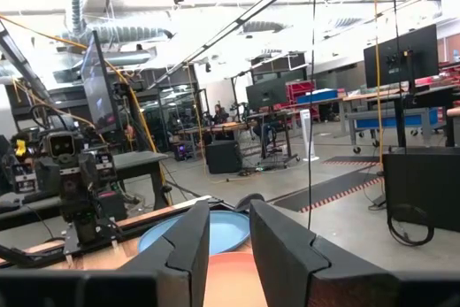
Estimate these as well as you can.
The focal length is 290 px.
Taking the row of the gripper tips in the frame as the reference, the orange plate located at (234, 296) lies below it.
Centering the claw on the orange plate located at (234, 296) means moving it 3.2 centimeters right and 29.2 centimeters down.
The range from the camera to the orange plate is 43.7 centimeters.
